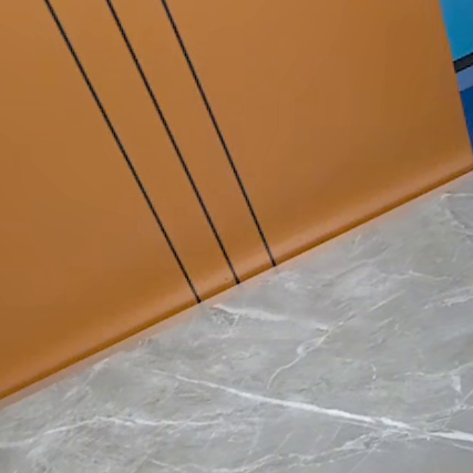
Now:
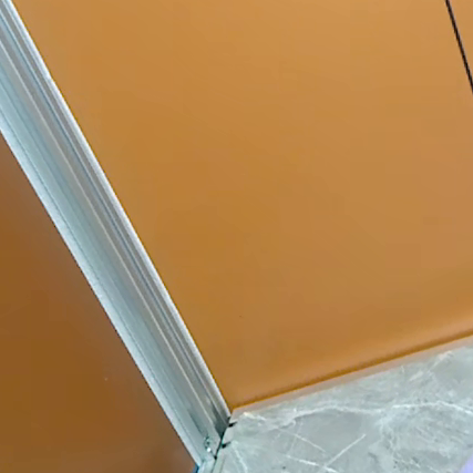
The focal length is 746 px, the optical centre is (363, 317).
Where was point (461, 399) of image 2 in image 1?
[120, 410]
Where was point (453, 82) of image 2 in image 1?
[58, 70]
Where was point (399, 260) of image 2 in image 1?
[33, 270]
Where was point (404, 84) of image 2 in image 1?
[0, 74]
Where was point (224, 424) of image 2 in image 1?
out of view
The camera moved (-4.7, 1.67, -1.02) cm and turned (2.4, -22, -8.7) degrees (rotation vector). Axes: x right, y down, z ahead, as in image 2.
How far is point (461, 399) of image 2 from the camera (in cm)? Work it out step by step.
In image 1: (120, 410)
Lens distortion: small, but non-square pixels can throw off triangulation
Depth ≈ 58.3 cm
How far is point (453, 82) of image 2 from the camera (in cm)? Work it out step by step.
In image 1: (58, 70)
Lens distortion: small, but non-square pixels can throw off triangulation
Depth ≈ 58.7 cm
